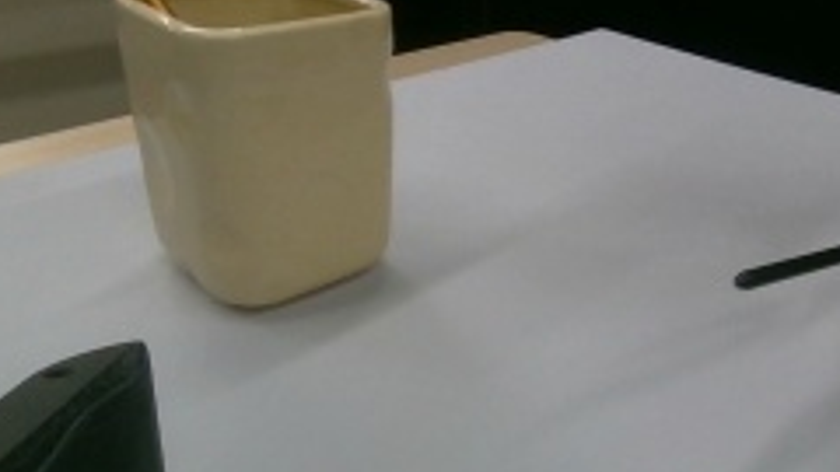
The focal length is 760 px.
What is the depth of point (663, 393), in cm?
27.4
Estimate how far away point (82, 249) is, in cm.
33.7
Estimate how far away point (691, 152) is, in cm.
46.3
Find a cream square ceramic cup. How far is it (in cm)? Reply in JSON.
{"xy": [257, 75], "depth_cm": 24.6}
